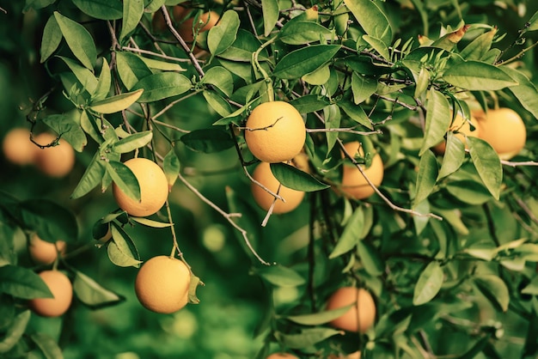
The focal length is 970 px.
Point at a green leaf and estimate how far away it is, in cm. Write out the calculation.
Location: (478, 76)
Edges: (443, 73), (516, 82)
Size in the image = √((516 − 443)² + (82 − 73)²) = 74 px
Actual size ≈ 8.4 cm
Distance = focal length × actual size ÷ size in the image = 970 × 8.4 ÷ 74 = 110.1 cm
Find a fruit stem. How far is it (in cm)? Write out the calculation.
Location: (262, 69)
Edges: (261, 45), (269, 101)
Size in the image = √((269 − 261)² + (101 − 45)²) = 57 px
Actual size ≈ 6.9 cm
Distance = focal length × actual size ÷ size in the image = 970 × 6.9 ÷ 57 = 117.4 cm
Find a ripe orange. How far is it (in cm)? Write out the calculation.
Location: (275, 131)
Edges: (273, 162), (277, 101)
Size in the image = √((277 − 273)² + (162 − 101)²) = 61 px
Actual size ≈ 7.2 cm
Distance = focal length × actual size ÷ size in the image = 970 × 7.2 ÷ 61 = 114.5 cm
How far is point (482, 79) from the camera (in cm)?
110.2
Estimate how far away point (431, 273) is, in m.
1.453
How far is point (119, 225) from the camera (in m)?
1.199
